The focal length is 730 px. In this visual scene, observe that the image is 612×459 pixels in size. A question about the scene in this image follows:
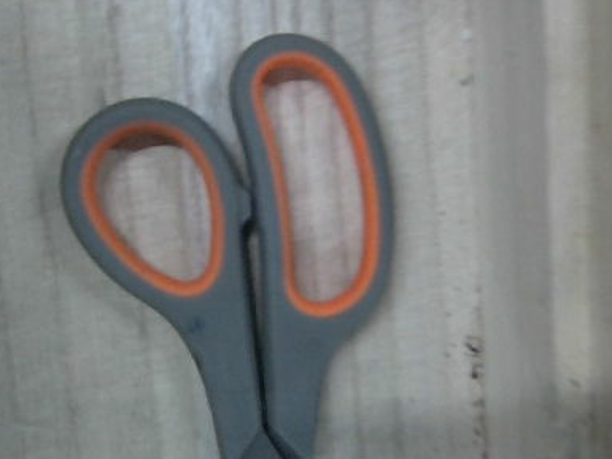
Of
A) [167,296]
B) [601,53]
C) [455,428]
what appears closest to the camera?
[601,53]

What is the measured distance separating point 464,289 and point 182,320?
0.074 m

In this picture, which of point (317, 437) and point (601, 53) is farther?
point (317, 437)

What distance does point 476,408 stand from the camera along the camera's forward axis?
0.653 feet

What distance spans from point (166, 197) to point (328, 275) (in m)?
0.046

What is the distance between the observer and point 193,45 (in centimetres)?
17.8

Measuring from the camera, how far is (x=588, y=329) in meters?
0.159

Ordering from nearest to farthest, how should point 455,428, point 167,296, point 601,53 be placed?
point 601,53, point 167,296, point 455,428

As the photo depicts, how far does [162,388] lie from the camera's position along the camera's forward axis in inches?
7.24

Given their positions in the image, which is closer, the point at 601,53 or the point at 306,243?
the point at 601,53

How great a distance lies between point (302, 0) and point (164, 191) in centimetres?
5.8

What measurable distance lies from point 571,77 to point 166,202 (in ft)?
0.317

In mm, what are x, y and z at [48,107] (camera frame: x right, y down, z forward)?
(-62, -29, 174)

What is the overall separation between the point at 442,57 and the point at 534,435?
95 mm

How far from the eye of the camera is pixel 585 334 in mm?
160

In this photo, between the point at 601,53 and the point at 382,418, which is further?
the point at 382,418

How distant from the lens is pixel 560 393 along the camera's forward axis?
16.5 cm

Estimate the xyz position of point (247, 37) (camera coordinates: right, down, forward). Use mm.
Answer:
(-14, -47, 180)

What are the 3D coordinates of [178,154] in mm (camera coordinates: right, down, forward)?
(-31, -18, 180)

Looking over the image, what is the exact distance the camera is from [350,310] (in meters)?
0.185

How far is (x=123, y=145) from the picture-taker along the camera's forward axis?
178 mm

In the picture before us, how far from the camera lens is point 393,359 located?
19.4 cm

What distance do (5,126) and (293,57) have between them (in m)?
0.071
